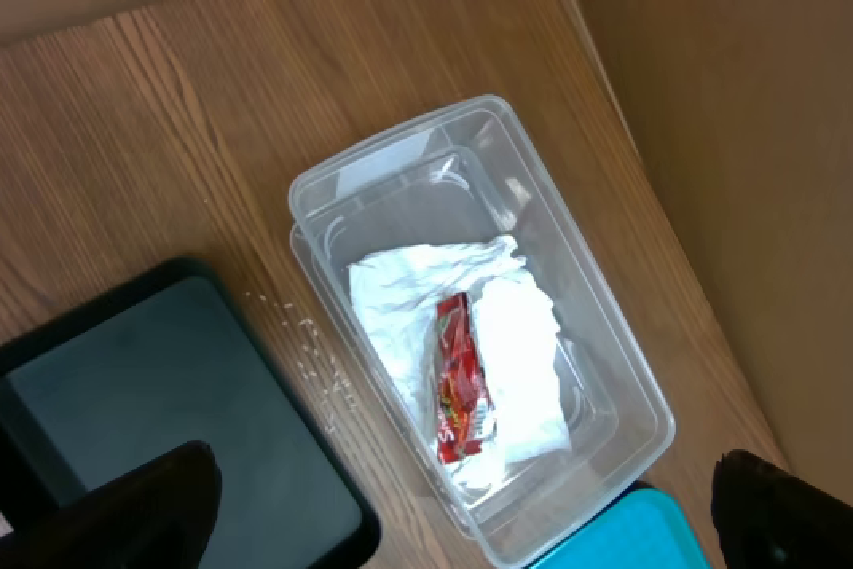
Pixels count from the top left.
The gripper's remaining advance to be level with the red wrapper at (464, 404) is 0.259 meters.
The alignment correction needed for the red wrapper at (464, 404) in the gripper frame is 0.004 meters left and 0.192 meters down.
